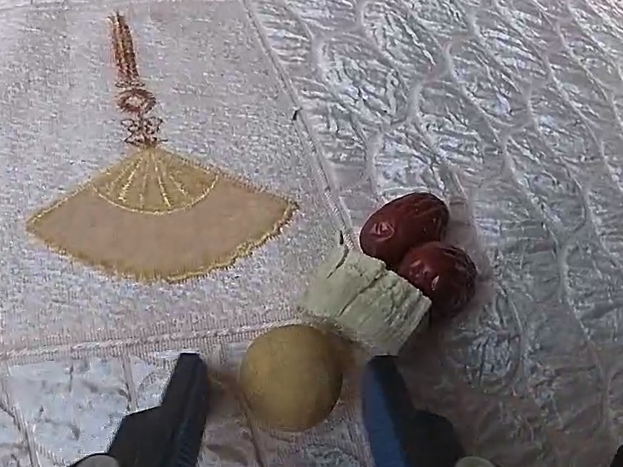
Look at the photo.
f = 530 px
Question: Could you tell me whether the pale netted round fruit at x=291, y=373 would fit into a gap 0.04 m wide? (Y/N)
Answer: Y.

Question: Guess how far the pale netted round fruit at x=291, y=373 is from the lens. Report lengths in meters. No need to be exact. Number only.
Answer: 0.11

